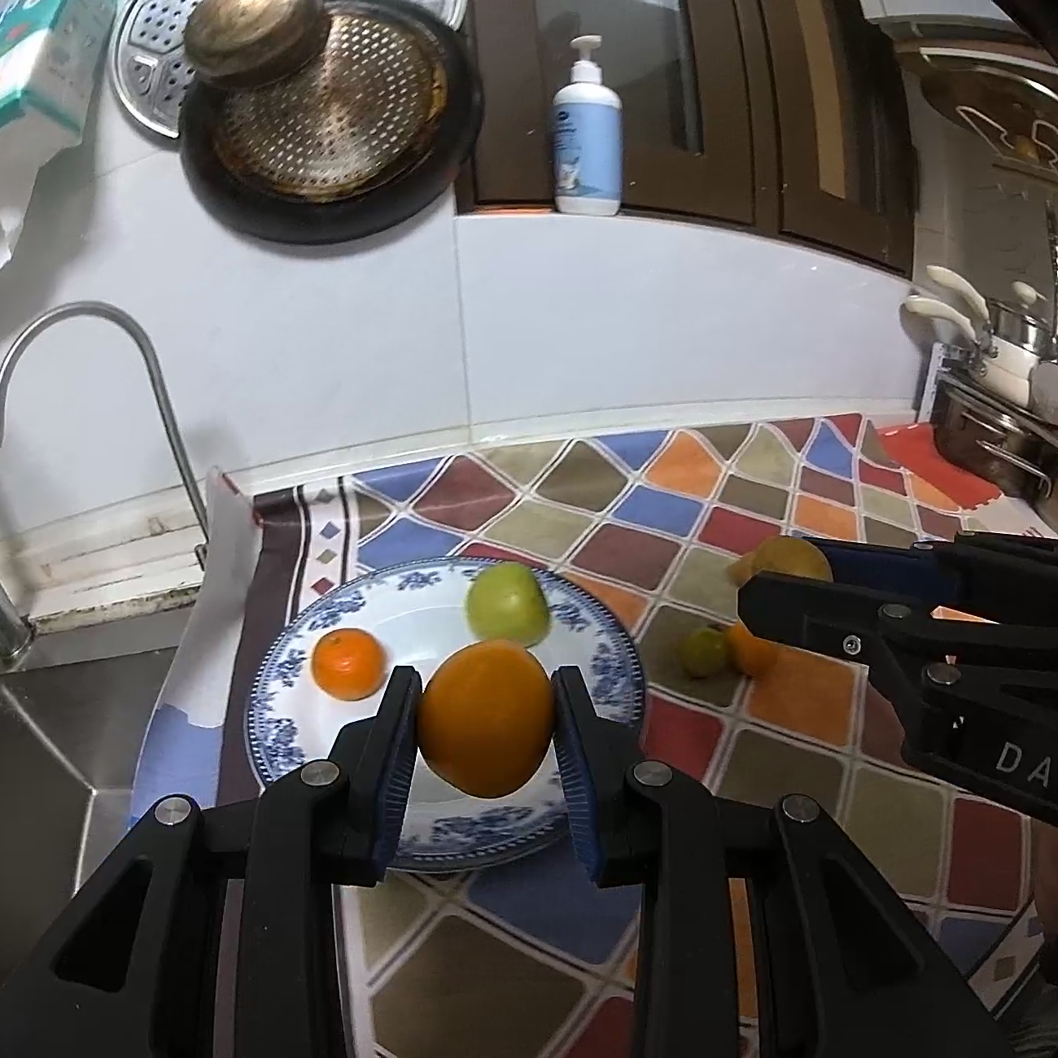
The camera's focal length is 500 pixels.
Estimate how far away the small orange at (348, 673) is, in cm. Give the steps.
Actual span ≈ 3.9 cm
Opposite edges: (348, 628), (348, 700)
Span in pixels = 700 - 628 = 72 px
Depth = focal length * actual span / span in pixels = 500 * 3.9 / 72 = 27.1 cm
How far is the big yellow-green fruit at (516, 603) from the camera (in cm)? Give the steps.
Actual span ≈ 4.6 cm
Opposite edges: (467, 596), (548, 608)
Span in pixels = sqrt((548 - 467)^2 + (608 - 596)^2) = 82 px
Depth = focal length * actual span / span in pixels = 500 * 4.6 / 82 = 28.0 cm
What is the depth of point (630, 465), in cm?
45.5
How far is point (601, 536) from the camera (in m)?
0.390
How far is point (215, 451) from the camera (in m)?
0.389
